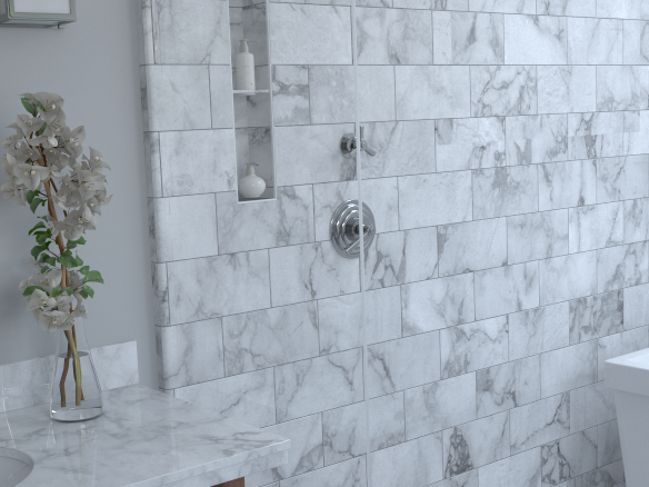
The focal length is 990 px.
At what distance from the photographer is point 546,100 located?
16.9 ft

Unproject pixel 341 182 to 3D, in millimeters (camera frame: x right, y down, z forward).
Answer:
(84, -299, 4888)

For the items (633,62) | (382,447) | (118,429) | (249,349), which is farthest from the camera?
(633,62)

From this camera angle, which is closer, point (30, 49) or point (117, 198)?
point (30, 49)

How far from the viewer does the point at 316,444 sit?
173 inches

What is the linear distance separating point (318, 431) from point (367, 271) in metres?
0.79

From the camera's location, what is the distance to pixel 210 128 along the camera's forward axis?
5.25 metres

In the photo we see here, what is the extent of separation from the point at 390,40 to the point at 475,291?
1443 millimetres

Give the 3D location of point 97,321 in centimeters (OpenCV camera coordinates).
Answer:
(-55, 19, 237)

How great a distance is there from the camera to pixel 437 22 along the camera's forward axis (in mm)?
5235

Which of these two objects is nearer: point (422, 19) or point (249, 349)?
point (249, 349)

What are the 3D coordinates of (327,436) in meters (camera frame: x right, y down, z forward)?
(0.01, 0.86, 4.39)

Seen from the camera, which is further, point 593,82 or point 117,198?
point 593,82

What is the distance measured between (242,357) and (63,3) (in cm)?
275

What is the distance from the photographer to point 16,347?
2.24m

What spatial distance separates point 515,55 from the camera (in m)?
5.21

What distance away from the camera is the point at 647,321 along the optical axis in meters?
4.94

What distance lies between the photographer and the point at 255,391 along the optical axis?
15.1 ft

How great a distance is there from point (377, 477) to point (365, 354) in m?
0.54

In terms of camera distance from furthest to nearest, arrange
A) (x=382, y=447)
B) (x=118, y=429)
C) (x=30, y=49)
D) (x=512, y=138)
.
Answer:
(x=512, y=138) > (x=382, y=447) > (x=30, y=49) > (x=118, y=429)

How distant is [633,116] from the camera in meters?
5.29

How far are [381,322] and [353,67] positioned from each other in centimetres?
161

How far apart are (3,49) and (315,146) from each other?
2896mm
